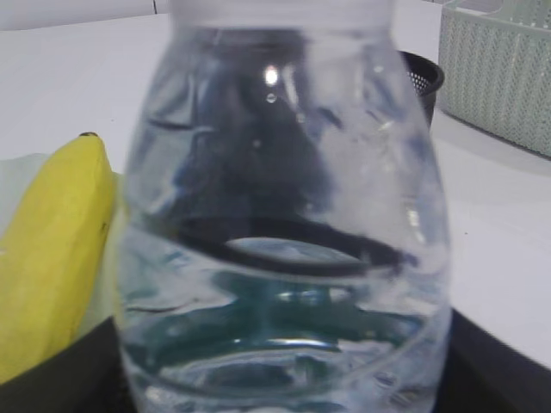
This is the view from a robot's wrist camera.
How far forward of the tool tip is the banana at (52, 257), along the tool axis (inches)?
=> 1.7 inches
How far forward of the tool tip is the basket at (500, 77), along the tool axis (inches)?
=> 9.6 inches
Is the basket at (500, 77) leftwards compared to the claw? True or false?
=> false
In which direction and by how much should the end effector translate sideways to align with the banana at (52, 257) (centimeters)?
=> left: 8.9 centimeters
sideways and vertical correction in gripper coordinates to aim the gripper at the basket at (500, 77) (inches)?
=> right: 6.7 inches; up: 1.5 inches
